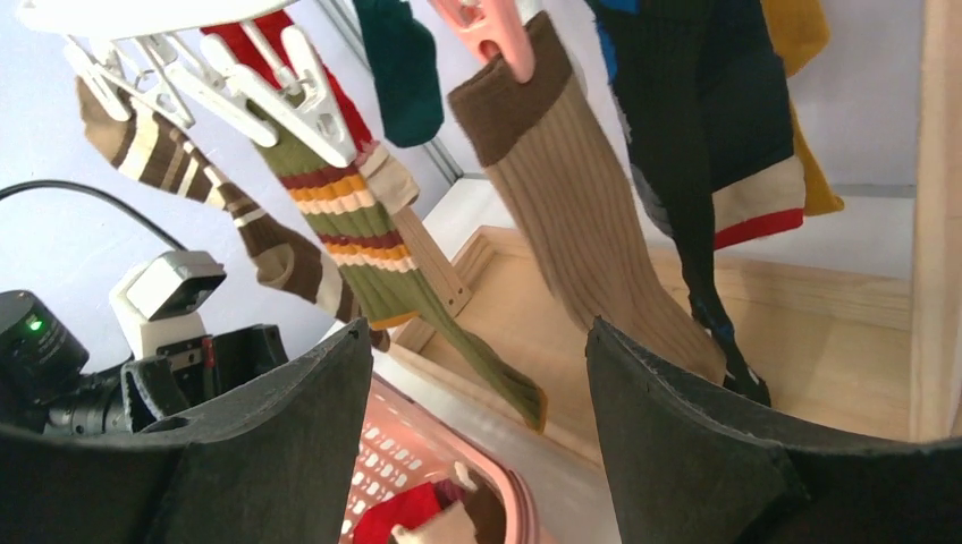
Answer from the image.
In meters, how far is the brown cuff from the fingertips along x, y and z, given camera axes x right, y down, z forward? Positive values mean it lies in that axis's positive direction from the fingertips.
0.012, -0.077, 0.034
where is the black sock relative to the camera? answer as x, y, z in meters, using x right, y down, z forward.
0.105, -0.073, 0.260
